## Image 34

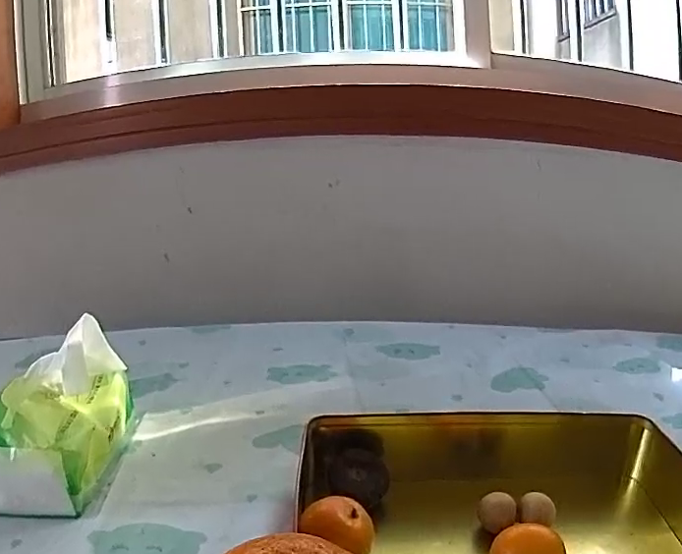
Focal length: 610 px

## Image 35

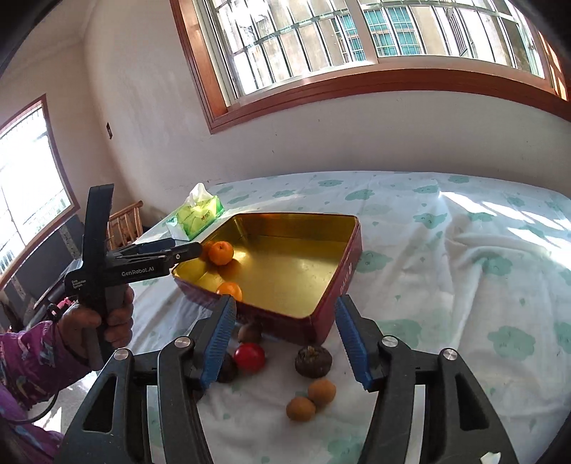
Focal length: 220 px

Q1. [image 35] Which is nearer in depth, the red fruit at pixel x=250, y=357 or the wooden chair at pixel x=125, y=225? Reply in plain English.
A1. The red fruit is in front.

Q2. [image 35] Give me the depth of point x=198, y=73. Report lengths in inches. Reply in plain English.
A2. 28.7 inches or so.

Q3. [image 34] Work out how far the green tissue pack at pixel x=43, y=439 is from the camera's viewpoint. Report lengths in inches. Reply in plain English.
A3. Depth: 13.1 inches.

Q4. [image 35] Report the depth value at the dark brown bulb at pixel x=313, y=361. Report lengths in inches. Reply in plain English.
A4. The depth is 6.8 inches.

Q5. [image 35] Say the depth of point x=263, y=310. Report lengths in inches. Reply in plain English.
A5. Looks like 7.9 inches.

